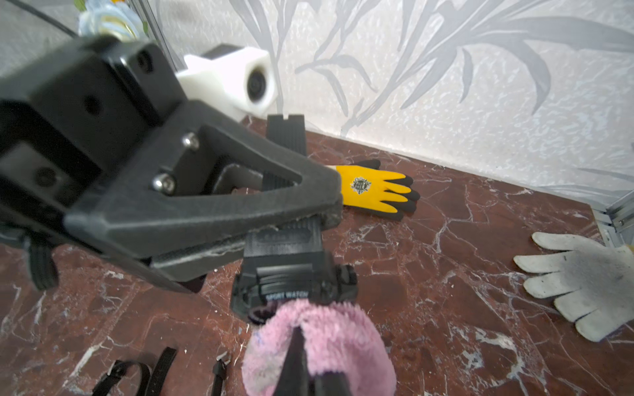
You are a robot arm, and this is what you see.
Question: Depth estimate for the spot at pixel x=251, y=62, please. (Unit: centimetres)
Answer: 14.0

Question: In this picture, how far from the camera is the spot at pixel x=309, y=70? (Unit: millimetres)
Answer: 557

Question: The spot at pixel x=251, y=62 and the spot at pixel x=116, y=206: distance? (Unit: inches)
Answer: 4.3

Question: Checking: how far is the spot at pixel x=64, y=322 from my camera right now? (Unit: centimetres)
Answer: 34.5

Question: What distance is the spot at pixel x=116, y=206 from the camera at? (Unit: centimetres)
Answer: 7.1

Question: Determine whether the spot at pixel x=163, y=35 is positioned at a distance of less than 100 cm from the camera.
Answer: Yes

